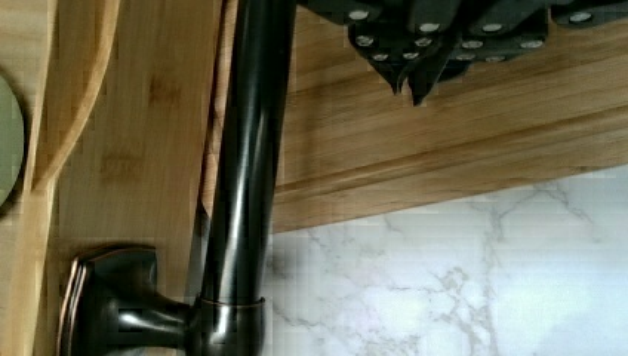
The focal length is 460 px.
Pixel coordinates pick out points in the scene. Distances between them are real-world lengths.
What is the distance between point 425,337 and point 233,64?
0.535 ft

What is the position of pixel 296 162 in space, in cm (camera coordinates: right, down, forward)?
(-1.2, -0.6, 23.7)

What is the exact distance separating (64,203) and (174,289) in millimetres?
86

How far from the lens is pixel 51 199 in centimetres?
14.8

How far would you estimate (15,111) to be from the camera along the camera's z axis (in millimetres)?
246

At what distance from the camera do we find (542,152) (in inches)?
8.25

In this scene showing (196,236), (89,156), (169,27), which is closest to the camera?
(89,156)

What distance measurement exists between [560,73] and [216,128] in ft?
0.56

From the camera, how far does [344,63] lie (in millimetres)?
233

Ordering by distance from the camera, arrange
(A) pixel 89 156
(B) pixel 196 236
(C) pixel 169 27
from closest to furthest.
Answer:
1. (A) pixel 89 156
2. (C) pixel 169 27
3. (B) pixel 196 236

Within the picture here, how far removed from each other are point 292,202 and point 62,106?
0.377 ft

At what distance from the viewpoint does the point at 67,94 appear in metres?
0.16

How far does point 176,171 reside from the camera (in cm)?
21.6

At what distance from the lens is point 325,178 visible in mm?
234

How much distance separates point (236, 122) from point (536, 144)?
5.41 inches

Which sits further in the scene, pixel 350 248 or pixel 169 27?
pixel 350 248

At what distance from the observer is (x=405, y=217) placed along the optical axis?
23.7 cm

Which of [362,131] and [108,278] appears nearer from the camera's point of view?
[108,278]

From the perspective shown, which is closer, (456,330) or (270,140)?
(270,140)

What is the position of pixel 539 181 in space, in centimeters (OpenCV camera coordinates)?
(10.0, 0.4, 20.9)

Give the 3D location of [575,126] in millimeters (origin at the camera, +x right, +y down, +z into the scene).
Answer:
(115, -21, 208)

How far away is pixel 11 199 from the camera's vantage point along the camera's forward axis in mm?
254

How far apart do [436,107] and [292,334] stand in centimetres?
14.2
